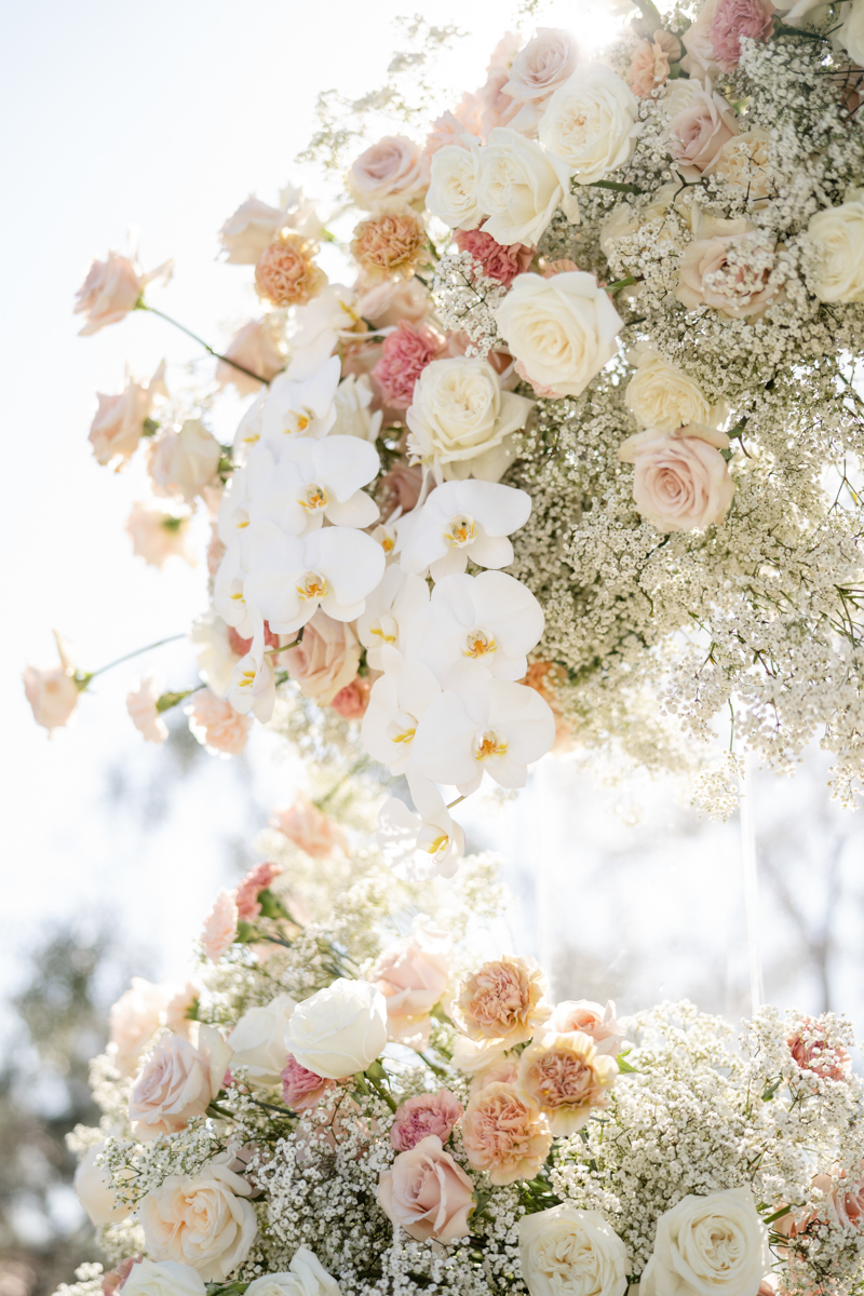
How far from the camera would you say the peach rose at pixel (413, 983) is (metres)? That's 0.791m.
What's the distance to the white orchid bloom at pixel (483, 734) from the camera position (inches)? Its depth is about 27.0in.
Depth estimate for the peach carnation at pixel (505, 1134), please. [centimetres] Estimated at 69.6cm.
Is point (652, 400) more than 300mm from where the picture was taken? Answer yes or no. Yes.
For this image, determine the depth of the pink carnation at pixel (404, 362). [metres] I'd estimate 0.800m.
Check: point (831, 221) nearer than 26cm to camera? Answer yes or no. No.
